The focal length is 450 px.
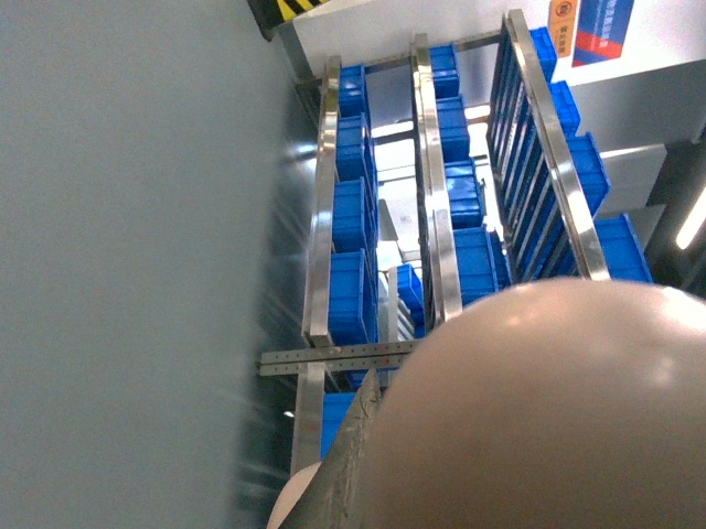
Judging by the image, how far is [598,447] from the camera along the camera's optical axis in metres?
0.058

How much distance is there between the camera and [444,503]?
0.062 meters

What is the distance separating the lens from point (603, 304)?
70 millimetres

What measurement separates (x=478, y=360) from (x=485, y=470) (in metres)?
0.016

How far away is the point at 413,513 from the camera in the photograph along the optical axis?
0.213 ft

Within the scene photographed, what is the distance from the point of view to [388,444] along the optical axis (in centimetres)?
7.3

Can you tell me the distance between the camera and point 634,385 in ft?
0.199

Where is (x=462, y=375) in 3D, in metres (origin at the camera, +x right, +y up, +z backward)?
(0.016, -0.016, -0.070)

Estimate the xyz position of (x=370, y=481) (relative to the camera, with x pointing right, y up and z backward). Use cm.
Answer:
(0.1, -3.5, -7.4)

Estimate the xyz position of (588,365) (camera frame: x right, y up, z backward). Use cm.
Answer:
(3.2, -1.3, -6.4)

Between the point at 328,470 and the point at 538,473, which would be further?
the point at 328,470

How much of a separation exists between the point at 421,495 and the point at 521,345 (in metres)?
0.027

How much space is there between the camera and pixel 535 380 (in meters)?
0.065

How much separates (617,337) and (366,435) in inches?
1.87

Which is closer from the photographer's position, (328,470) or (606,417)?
(606,417)

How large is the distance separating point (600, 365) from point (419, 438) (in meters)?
0.029

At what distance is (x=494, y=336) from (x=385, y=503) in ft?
0.104

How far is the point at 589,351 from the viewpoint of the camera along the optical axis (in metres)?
0.065

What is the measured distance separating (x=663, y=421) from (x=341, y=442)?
0.184 feet

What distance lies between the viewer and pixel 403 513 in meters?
0.066
